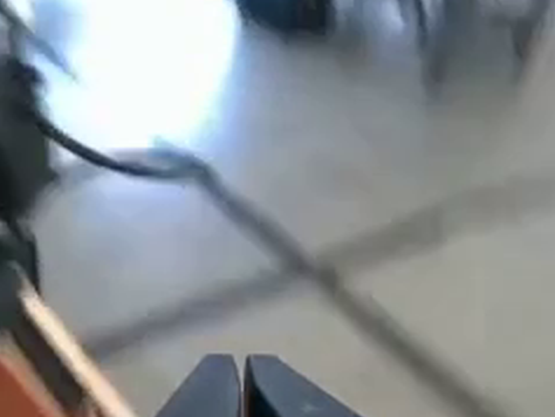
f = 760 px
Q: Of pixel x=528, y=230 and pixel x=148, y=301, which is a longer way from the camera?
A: pixel x=528, y=230
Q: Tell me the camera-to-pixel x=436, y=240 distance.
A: 2.42 metres
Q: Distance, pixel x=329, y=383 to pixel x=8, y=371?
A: 1.39 metres
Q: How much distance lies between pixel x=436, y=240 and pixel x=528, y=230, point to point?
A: 0.33 metres
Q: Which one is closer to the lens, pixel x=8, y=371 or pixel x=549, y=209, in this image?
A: pixel x=8, y=371
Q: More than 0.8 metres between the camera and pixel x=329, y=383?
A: yes
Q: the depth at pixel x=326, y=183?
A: 2.65 metres
